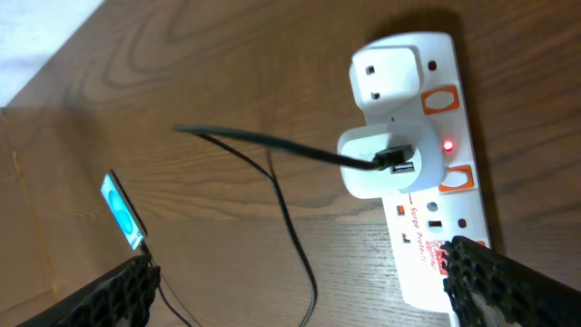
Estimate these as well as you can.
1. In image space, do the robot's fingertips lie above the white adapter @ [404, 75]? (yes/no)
No.
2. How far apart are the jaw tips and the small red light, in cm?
15.6 cm.
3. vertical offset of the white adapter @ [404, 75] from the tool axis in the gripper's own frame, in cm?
4.2 cm up.
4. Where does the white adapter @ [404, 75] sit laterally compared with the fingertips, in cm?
7.7 cm to the right.
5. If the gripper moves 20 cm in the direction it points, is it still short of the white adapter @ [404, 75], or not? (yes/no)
No.
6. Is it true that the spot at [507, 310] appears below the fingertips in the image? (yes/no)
Yes.
